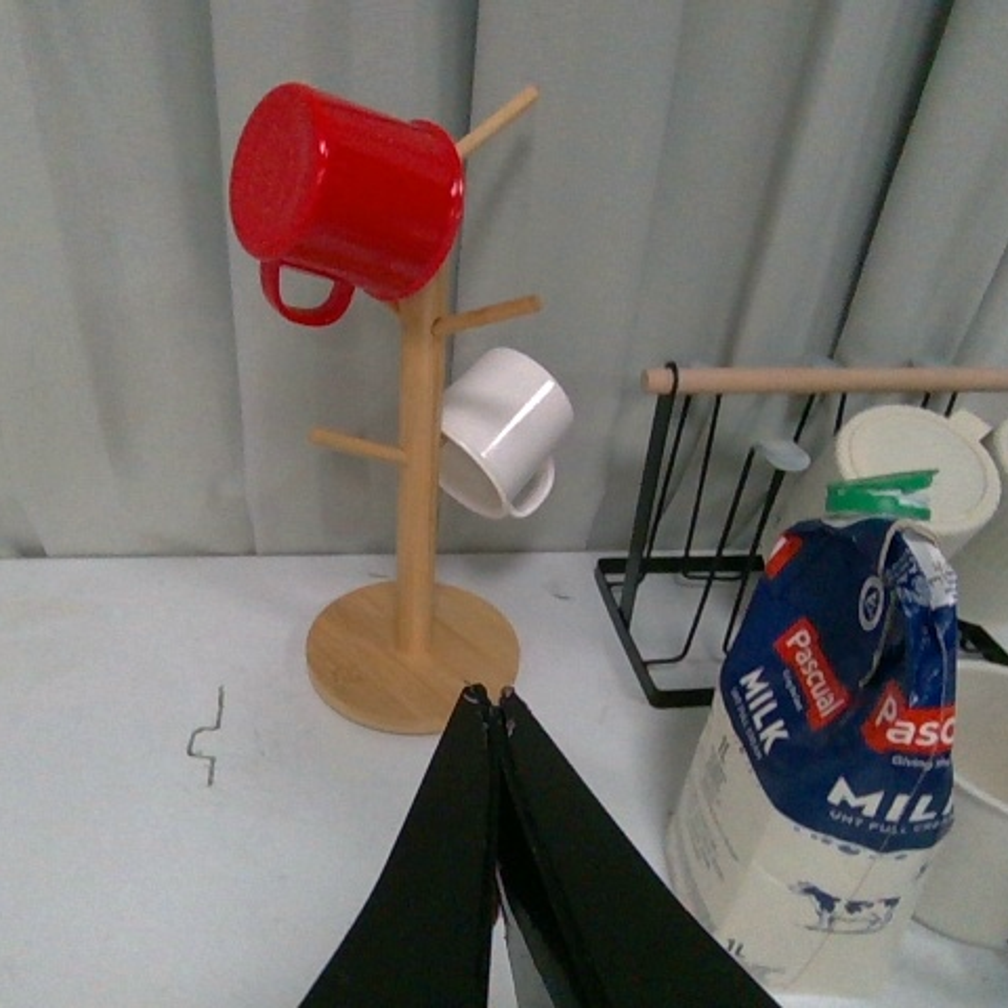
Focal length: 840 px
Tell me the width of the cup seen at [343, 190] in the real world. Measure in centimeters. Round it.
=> 9 centimeters
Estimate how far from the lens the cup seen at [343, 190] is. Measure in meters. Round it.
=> 0.31 meters
